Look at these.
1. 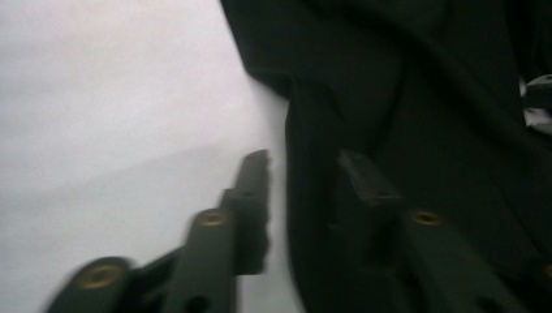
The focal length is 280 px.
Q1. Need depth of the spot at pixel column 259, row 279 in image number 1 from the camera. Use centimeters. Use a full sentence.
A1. The spot at pixel column 259, row 279 in image number 1 appears at a camera distance of 9.9 cm.

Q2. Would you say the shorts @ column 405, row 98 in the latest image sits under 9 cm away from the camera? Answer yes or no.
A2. no

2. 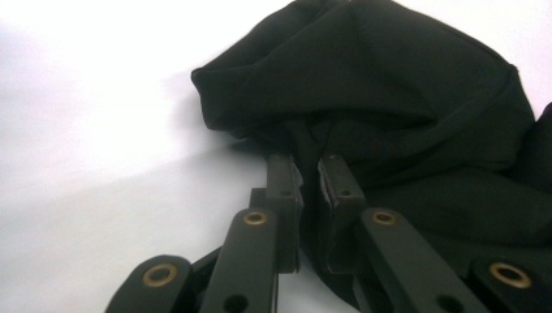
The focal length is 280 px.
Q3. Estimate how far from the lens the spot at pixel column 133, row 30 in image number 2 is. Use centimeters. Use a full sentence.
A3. Measured from the camera, the spot at pixel column 133, row 30 in image number 2 is 13.1 cm away.

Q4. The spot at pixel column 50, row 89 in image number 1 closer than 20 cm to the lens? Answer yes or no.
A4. yes

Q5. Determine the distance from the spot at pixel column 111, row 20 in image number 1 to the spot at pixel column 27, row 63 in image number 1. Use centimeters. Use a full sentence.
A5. The 3D distance between the spot at pixel column 111, row 20 in image number 1 and the spot at pixel column 27, row 63 in image number 1 comes to 3.8 cm.

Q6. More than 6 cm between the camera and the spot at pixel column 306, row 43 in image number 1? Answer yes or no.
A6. yes

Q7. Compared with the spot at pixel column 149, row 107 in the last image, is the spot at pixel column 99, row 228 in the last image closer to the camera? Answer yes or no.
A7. yes

